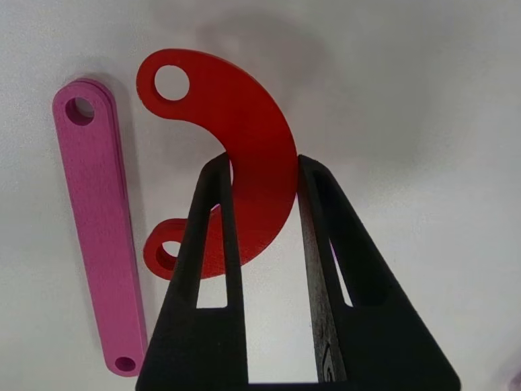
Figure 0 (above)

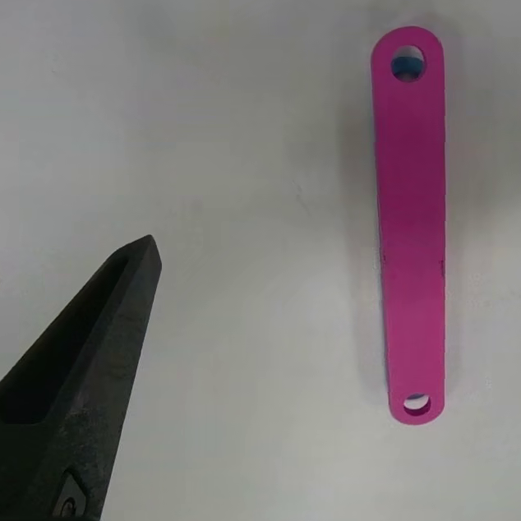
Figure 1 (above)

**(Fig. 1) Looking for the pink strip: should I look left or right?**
right

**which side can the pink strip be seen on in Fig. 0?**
left

